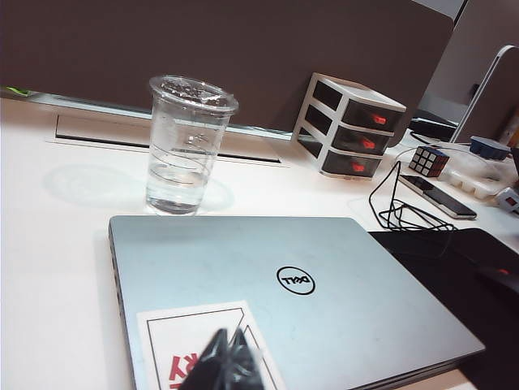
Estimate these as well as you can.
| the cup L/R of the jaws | Left |
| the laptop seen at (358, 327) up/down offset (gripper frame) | 18.2 centimetres down |
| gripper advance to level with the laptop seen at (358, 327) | 16.8 centimetres |
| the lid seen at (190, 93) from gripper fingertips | 32.2 centimetres |
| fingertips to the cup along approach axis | 29.3 centimetres |
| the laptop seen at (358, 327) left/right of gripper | Right |
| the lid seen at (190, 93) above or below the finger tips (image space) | Above |
